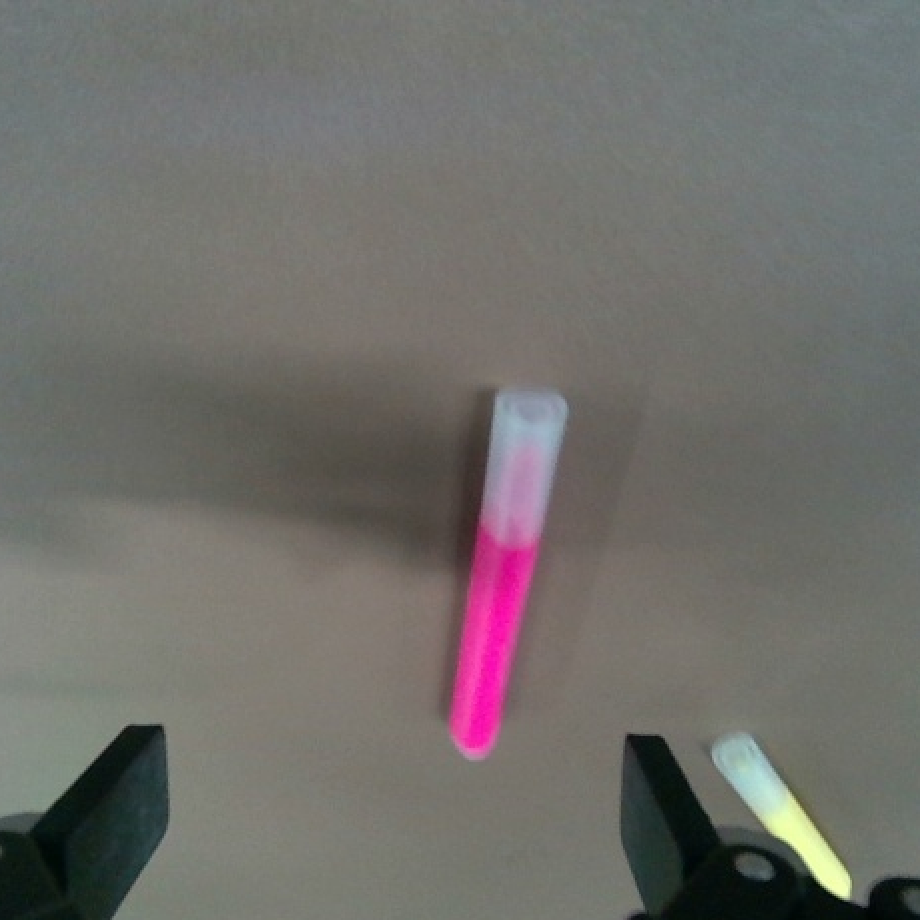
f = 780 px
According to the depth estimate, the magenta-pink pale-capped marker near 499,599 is 20 cm from the camera.
